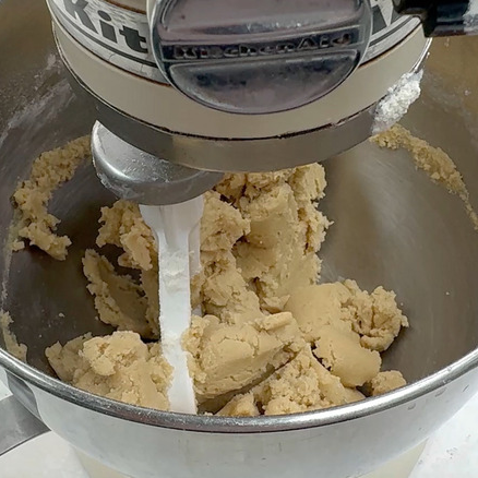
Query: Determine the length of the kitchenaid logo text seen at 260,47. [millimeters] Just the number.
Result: 45
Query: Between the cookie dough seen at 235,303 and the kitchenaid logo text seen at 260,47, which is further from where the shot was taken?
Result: cookie dough
